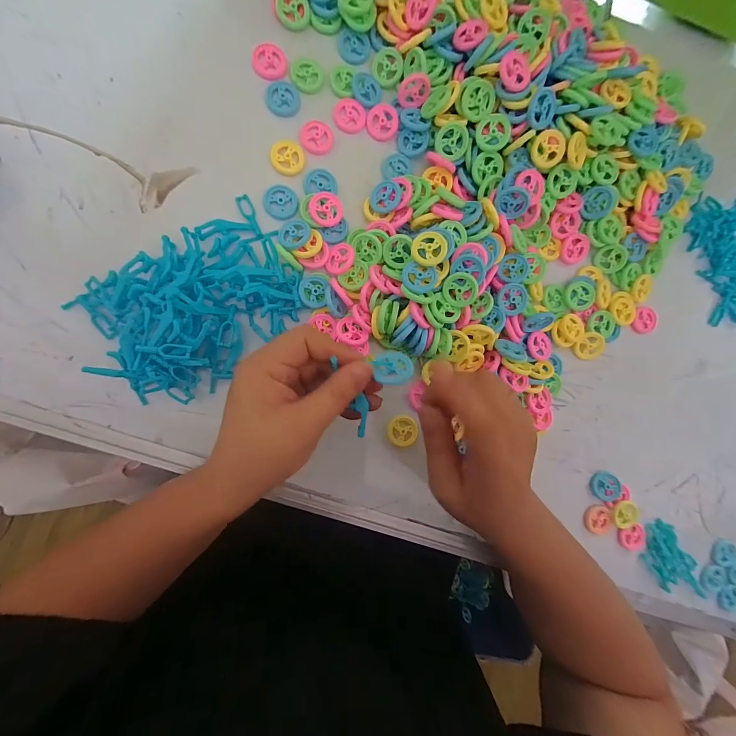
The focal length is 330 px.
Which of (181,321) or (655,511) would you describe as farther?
(655,511)

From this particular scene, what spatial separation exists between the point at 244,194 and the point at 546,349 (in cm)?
32.0

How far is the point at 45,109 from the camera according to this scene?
26.5cm

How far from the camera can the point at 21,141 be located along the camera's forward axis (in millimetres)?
262

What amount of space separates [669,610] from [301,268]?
1.772 ft

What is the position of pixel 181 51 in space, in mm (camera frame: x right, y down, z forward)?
(-162, -275, 283)

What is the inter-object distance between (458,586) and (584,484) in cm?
53.1

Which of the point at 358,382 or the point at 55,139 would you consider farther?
the point at 55,139

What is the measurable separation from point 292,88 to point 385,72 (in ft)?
0.295

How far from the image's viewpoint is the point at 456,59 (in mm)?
299

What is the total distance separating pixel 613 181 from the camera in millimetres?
322

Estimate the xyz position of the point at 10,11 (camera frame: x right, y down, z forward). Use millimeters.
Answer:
(-288, -287, 262)

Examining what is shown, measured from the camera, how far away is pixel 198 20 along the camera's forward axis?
28.6 centimetres

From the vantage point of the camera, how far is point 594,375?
350 millimetres

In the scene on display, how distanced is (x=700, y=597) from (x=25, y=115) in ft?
2.671

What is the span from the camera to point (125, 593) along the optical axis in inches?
9.59

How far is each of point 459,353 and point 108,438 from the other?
30.8 cm

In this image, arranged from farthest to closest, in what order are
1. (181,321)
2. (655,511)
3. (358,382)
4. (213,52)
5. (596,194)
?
(655,511)
(596,194)
(213,52)
(181,321)
(358,382)

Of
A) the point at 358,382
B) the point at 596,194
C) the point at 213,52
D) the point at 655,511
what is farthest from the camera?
the point at 655,511

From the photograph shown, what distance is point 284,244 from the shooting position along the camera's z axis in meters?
0.289

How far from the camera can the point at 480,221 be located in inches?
11.84

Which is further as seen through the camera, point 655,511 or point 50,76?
point 655,511

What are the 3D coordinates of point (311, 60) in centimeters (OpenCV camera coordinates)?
(-5.2, -28.2, 29.9)
